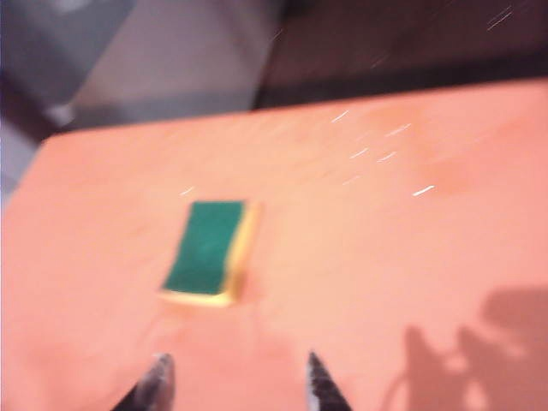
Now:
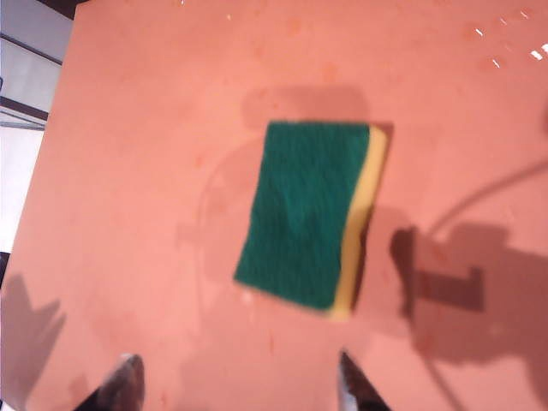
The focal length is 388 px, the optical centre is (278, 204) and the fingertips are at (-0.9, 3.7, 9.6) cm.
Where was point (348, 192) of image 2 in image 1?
[236, 236]
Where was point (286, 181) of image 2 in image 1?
[199, 233]
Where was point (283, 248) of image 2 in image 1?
[194, 269]
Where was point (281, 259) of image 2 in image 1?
[192, 275]
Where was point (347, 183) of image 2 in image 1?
[235, 232]
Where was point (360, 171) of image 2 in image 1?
[244, 226]
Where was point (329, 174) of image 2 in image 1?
[225, 228]
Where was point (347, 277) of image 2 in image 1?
[233, 281]
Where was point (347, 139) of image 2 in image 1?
[238, 209]
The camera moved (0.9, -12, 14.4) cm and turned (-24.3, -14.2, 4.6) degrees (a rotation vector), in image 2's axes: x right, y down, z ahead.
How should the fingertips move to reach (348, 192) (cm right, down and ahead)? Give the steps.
In image 1: (236, 236)
Lens distortion: small
Corrected for the turn = (236, 236) rotated by (24.3, 14.2, -4.6) degrees = (330, 64)
Disparity in y = 64 − 192 = -128 px
Pixels from centre = 64 − 204 = -140 px
Depth = (focal length × move down − pixels from centre × move ahead) / disparity = (388 × (-12) − (-140) × 14.4) / (-128) = (-4656 − (-2016)) / (-128) = -2640 / (-128) = 20.6 cm
Right of the camera = (x − centre x) × depth / focal length = (348 − 278) × 20.6 / 388 = 3.7 cm
Down from the camera = (y − centre y) × depth / focal length = (192 − 204) × 20.6 / 388 = -0.6 cm
From the fingertips = (right, down, depth) − fingertips = (3.7, -0.6, 20.6) − (-0.9, 3.7, 9.6) = (4.6, -4.3, 11.0) cm
Would closing now pinch that exact spot? no
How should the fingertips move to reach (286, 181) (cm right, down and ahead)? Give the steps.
In image 1: (199, 233)
Lens distortion: small
Corrected for the turn = (199, 233) rotated by (24.3, 14.2, -4.6) degrees = (292, 66)
Disparity in y = 66 − 181 = -115 px
Pixels from centre = 66 − 204 = -138 px
Depth = (focal length × move down − pixels from centre × move ahead) / disparity = (388 × (-12) − (-138) × 14.4) / (-115) = (-4656 − (-1987.2)) / (-115) = -2668.8 / (-115) = 23.2 cm
Right of the camera = (x − centre x) × depth / focal length = (286 − 278) × 23.2 / 388 = 0.5 cm
Down from the camera = (y − centre y) × depth / focal length = (181 − 204) × 23.2 / 388 = -1.4 cm
From the fingertips = (right, down, depth) − fingertips = (0.5, -1.4, 23.2) − (-0.9, 3.7, 9.6) = (1.4, -5.1, 13.6) cm
Would closing now pinch that exact spot? no
